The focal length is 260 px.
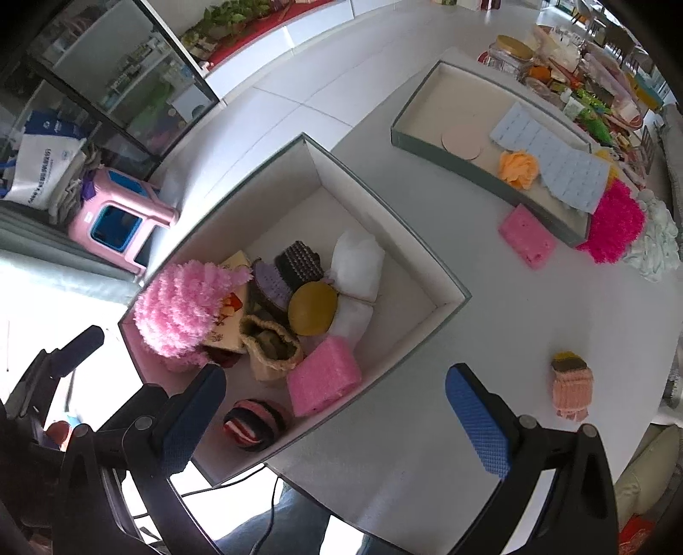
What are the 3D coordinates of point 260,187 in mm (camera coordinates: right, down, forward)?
(-73, -103, 234)

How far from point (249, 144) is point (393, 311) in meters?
1.120

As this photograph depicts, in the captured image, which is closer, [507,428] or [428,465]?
[507,428]

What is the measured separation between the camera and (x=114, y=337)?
3.384 ft

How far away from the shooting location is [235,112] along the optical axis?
108.5cm

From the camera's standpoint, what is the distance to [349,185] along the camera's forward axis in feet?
0.732

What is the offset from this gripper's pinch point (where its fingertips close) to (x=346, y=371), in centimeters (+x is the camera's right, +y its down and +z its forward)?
(0.8, 2.2, 6.2)

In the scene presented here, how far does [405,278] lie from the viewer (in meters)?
0.276

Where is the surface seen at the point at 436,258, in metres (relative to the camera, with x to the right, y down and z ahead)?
(0.074, -0.025, 0.181)

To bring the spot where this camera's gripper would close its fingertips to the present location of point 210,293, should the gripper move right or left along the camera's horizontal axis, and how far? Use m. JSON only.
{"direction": "left", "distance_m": 0.104}

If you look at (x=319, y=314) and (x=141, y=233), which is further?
(x=141, y=233)

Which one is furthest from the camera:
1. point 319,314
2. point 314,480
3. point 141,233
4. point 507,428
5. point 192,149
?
point 192,149

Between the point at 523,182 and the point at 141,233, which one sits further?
the point at 141,233

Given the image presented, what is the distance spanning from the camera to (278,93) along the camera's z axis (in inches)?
41.57

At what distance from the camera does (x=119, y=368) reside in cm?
100.5

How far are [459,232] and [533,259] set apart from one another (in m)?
0.098

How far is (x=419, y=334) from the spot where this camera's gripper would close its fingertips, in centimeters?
10.3

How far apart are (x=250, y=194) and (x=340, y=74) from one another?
51.07 inches

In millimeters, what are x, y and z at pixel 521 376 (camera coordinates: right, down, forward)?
(216, 97, 237)

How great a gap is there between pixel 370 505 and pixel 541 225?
1.303ft

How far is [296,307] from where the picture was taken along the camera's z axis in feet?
0.772

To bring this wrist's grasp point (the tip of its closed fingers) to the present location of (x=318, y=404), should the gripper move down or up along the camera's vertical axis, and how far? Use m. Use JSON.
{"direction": "down", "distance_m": 0.055}

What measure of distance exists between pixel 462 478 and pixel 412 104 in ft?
1.611

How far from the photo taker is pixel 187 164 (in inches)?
42.70

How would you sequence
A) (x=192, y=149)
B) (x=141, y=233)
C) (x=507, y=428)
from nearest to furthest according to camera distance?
(x=507, y=428) → (x=141, y=233) → (x=192, y=149)

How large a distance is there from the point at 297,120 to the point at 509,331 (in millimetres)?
1172

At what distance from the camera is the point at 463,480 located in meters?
0.228
